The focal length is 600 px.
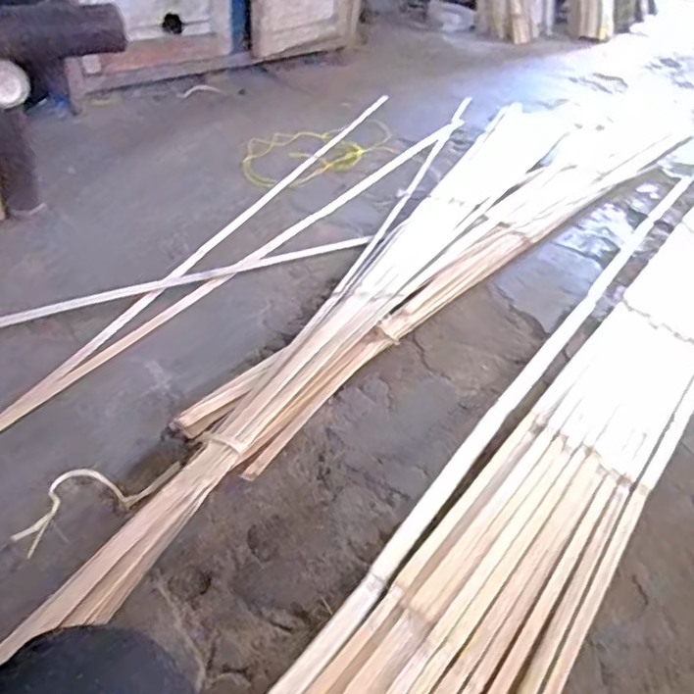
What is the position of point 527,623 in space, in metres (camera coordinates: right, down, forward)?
(0.208, 0.319, 0.692)

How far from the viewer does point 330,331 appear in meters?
0.989

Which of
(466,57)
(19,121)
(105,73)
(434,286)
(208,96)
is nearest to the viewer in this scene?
(434,286)

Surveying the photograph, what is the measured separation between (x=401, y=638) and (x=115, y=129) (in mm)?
1341

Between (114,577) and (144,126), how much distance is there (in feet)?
3.997

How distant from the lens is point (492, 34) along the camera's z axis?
2374 mm

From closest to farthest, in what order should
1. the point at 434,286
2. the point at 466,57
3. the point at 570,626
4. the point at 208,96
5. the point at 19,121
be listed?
the point at 570,626 < the point at 434,286 < the point at 19,121 < the point at 208,96 < the point at 466,57

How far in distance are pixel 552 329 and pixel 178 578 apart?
77.1 centimetres

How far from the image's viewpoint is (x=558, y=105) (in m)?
1.893

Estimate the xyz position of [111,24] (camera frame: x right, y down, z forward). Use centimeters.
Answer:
(-43.6, -59.6, 111.3)

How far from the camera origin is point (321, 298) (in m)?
1.128

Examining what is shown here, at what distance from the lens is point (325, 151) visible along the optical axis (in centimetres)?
152.7

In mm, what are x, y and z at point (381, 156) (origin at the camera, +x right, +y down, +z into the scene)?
(88, -485, 1528)

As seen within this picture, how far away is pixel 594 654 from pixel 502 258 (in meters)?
0.769

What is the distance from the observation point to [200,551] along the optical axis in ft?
2.470

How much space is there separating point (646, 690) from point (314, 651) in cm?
40.0

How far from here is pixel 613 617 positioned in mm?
730

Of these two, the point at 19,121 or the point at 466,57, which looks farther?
the point at 466,57

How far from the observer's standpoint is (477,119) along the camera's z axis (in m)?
1.749

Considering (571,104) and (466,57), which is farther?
(466,57)

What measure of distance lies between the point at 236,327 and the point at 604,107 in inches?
61.01

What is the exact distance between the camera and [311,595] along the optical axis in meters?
0.715
